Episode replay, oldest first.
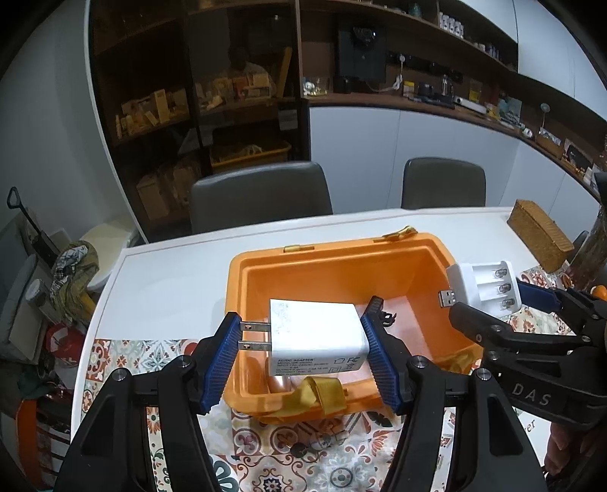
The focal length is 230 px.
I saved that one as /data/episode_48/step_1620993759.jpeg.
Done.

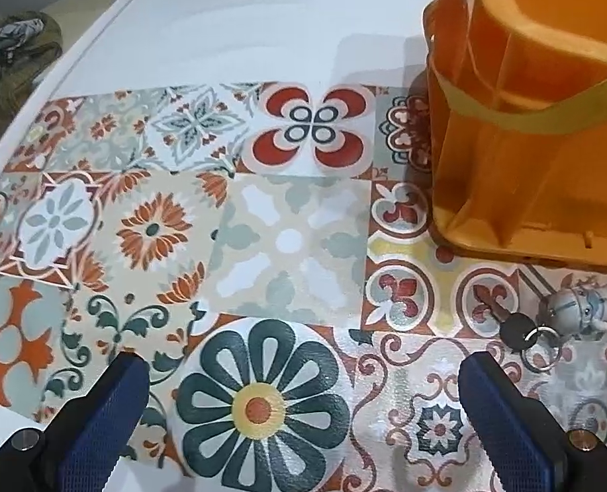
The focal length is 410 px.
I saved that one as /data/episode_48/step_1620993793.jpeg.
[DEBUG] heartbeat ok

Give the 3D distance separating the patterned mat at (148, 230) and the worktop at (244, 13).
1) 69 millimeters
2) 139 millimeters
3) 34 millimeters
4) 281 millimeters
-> 4) 281 millimeters
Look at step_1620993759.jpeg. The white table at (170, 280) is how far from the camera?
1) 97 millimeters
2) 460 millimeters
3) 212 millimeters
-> 2) 460 millimeters
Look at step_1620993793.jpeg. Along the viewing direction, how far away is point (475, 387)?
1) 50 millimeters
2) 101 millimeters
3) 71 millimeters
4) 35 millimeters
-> 2) 101 millimeters
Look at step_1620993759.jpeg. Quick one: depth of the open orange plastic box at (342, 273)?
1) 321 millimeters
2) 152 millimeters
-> 1) 321 millimeters
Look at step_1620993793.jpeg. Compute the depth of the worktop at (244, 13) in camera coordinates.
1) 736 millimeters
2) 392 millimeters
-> 2) 392 millimeters
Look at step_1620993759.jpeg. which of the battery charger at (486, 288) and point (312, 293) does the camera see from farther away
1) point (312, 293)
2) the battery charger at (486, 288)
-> 1) point (312, 293)
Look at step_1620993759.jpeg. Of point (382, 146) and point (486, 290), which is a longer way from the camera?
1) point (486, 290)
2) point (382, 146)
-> 2) point (382, 146)
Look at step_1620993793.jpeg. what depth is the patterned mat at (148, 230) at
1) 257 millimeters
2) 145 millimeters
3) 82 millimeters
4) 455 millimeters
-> 1) 257 millimeters
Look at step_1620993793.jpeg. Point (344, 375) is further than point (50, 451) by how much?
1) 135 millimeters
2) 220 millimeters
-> 1) 135 millimeters
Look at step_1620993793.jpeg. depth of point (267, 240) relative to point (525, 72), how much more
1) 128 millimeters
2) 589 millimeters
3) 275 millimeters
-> 1) 128 millimeters
